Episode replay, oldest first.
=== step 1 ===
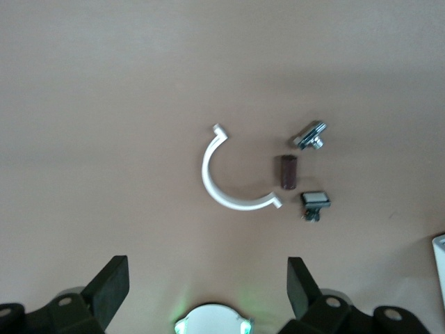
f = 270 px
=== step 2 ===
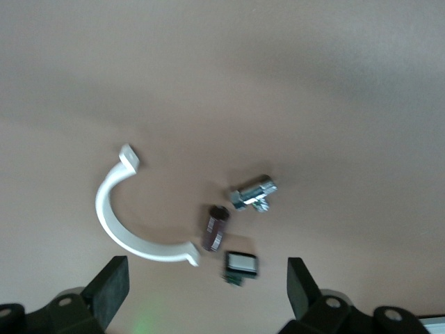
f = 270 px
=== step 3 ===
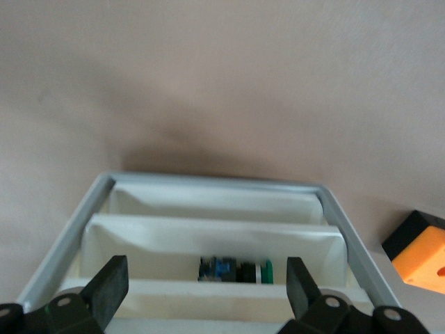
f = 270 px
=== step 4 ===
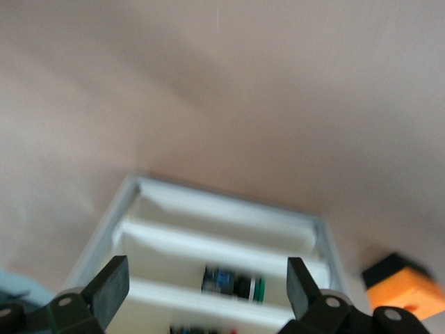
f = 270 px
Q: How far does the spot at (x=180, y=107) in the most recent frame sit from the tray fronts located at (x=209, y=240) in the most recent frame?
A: ~6.4 inches
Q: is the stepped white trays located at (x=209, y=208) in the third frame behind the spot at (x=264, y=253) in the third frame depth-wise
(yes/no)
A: Yes
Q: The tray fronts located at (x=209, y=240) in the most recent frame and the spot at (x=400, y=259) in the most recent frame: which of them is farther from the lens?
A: The spot at (x=400, y=259) in the most recent frame.
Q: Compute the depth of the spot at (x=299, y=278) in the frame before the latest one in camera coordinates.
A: Somewhere near 4.9 inches.
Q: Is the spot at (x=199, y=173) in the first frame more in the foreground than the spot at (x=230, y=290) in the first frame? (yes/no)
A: Yes
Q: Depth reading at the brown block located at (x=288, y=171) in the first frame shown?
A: Roughly 19.3 inches.
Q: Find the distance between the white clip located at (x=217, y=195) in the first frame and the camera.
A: Its depth is about 20.3 inches.
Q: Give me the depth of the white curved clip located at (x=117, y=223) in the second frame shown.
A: That's 15.1 inches.
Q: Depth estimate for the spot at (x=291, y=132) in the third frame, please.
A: The camera is 12.3 inches from the spot at (x=291, y=132) in the third frame.
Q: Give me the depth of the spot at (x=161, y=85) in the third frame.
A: That's 11.2 inches.
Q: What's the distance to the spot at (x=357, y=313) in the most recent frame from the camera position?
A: Depth: 4.1 inches.
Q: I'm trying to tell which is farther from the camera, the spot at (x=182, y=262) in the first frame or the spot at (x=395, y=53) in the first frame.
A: the spot at (x=182, y=262) in the first frame
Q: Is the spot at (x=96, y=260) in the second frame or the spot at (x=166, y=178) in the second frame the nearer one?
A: The spot at (x=166, y=178) in the second frame.
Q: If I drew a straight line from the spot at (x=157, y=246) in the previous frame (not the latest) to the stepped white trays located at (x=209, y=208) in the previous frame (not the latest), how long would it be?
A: My estimate is 3.2 inches.
